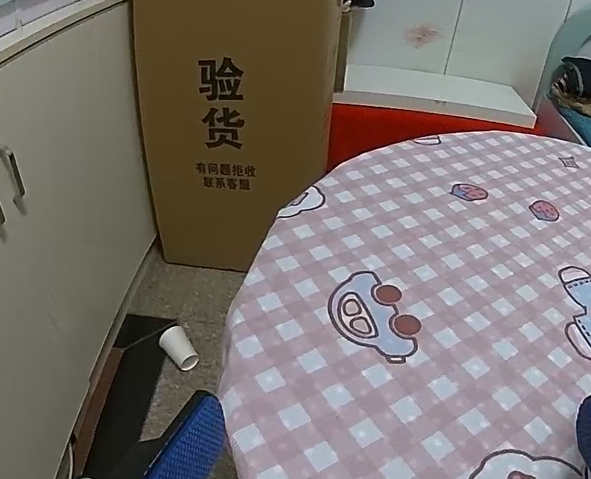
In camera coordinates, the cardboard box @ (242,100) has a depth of 102.4 cm.
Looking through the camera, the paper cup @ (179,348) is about 108.2 cm away.
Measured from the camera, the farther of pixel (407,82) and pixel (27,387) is pixel (407,82).
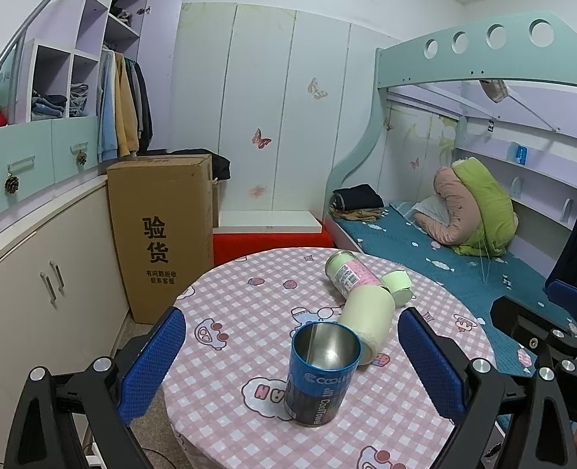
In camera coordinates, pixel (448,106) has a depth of 177.8 cm.
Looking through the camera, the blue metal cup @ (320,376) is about 21.1 cm away.
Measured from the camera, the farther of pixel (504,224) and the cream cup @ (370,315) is pixel (504,224).
